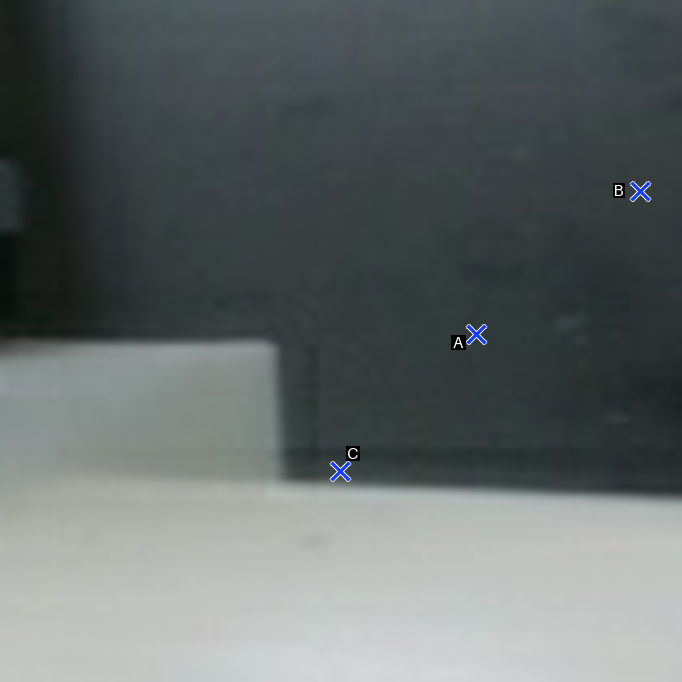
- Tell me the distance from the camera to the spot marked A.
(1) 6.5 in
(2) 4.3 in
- (1) 6.5 in
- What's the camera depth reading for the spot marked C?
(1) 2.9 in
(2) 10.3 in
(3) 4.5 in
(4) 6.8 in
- (4) 6.8 in
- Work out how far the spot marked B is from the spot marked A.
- 1.1 in
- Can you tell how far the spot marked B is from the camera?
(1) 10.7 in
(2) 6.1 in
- (2) 6.1 in
